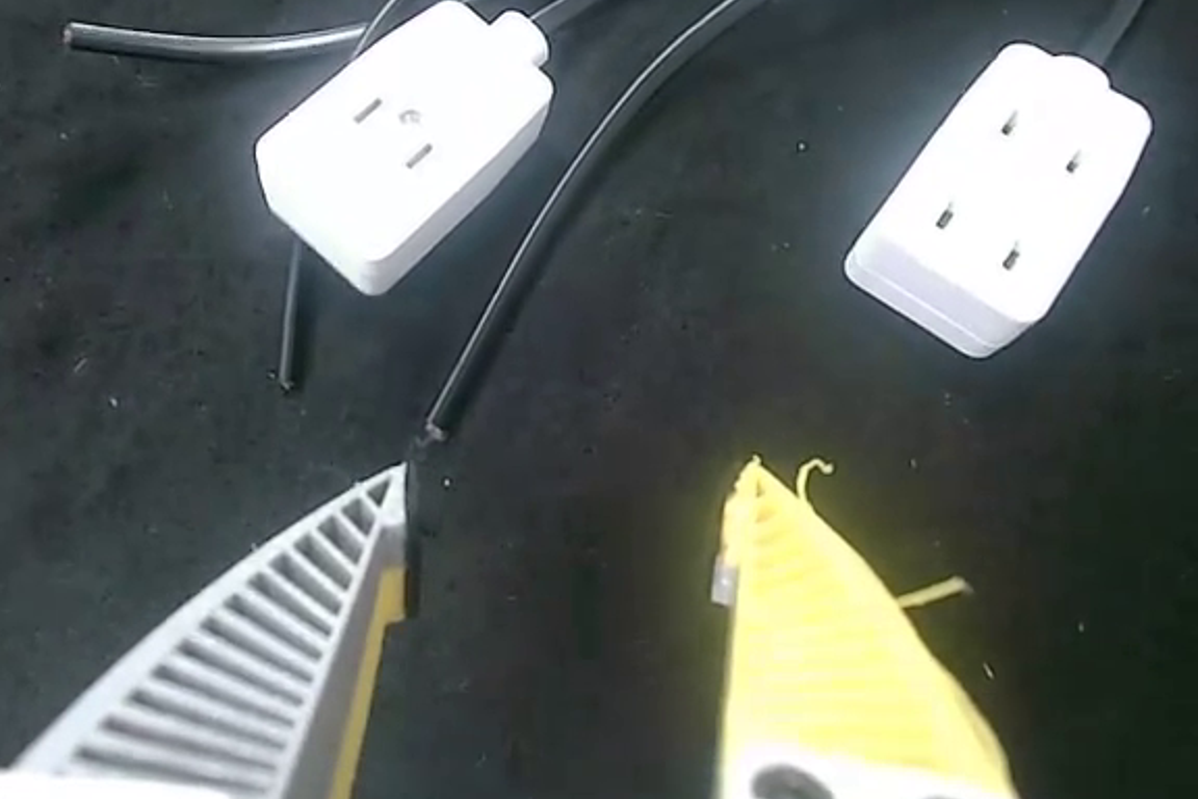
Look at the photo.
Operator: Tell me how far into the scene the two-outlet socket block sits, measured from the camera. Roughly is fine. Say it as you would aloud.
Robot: Fifteen centimetres
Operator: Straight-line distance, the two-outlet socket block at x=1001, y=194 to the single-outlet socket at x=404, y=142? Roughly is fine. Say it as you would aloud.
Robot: Ten centimetres
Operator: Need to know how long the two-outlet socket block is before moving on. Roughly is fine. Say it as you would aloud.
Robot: Five centimetres
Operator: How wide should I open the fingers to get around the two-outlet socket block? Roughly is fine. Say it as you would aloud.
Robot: Three centimetres
